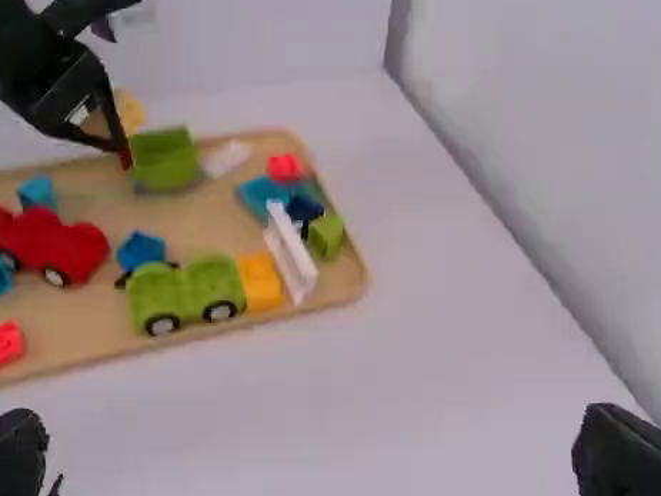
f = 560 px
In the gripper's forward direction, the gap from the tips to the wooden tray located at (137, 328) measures 30.5cm.
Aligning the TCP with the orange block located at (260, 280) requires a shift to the left.
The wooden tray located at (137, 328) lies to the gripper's left.
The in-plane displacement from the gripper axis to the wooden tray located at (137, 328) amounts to 14.2cm left and 19.6cm down.
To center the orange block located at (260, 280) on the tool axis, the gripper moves 4.6cm left and 18.1cm down.
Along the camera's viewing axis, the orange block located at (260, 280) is 49.4cm out.
